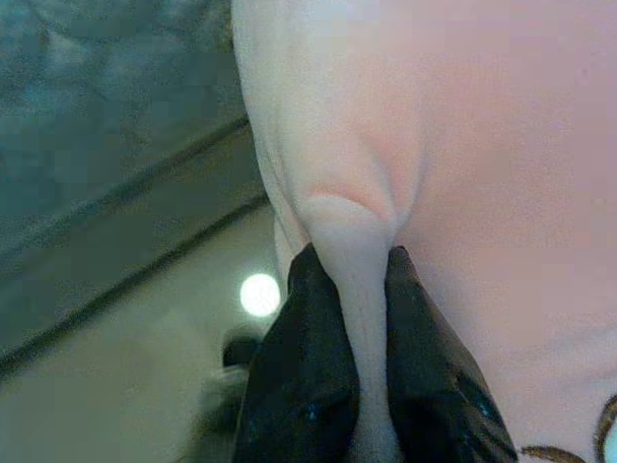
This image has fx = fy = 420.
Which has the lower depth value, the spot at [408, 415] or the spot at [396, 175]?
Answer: spot at [408, 415]
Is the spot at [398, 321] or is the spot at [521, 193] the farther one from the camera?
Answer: spot at [521, 193]
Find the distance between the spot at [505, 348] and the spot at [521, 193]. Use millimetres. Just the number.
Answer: 39
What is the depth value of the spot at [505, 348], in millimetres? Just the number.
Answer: 99
